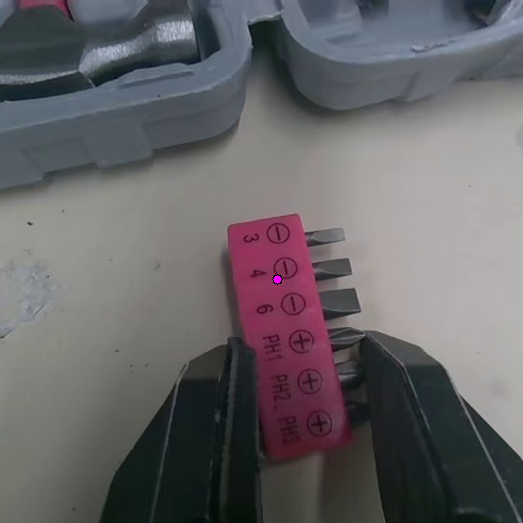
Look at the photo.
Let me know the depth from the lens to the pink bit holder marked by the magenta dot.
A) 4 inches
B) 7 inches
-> A) 4 inches
